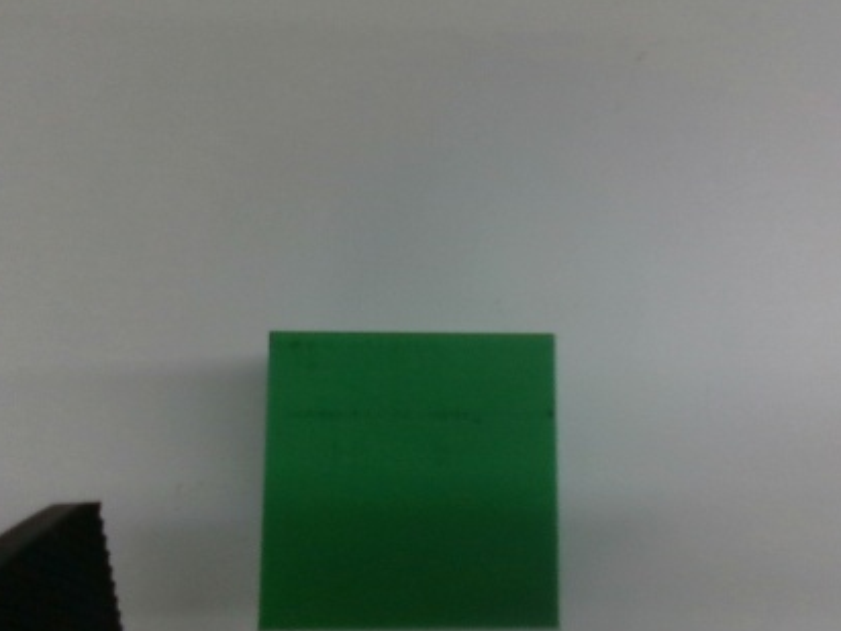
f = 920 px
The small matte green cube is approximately 45 millimetres in width.
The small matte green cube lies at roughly 143 millimetres from the camera.
